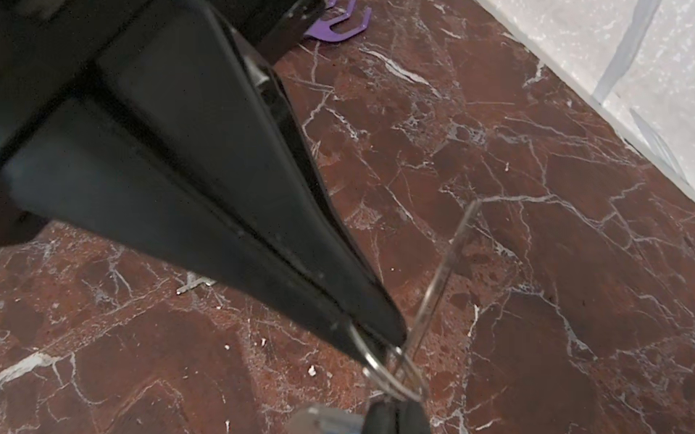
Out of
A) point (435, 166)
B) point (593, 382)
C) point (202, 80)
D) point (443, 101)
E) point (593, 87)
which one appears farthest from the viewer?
point (593, 87)

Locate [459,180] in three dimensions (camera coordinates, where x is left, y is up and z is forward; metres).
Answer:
(-0.114, 0.035, 0.483)

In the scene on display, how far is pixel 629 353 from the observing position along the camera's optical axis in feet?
1.292

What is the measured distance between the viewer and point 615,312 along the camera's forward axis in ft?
1.352

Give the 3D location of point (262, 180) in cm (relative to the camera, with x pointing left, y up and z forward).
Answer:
(1.6, 0.7, 9.5)

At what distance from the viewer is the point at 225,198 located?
3.75 inches

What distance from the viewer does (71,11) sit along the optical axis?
8.6cm

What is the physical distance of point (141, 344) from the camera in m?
0.384

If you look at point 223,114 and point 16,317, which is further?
point 16,317

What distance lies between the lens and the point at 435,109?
53.9 cm

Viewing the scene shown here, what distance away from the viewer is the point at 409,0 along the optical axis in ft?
2.172

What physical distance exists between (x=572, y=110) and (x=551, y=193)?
5.28 inches

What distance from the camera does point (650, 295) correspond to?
42.3 centimetres

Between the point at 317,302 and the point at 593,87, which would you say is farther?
the point at 593,87

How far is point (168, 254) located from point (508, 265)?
381 millimetres

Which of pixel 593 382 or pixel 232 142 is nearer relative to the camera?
pixel 232 142

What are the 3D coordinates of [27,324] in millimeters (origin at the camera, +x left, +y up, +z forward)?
(228, -69, 389)

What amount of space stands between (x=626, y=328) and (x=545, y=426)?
11.3 cm

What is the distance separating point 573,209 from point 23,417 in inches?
18.22

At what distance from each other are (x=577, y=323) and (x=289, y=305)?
14.58 inches

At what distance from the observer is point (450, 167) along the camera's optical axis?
49.4 cm

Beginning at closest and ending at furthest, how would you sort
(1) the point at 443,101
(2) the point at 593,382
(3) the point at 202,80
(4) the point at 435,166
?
(3) the point at 202,80 → (2) the point at 593,382 → (4) the point at 435,166 → (1) the point at 443,101

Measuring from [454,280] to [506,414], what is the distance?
0.334 feet
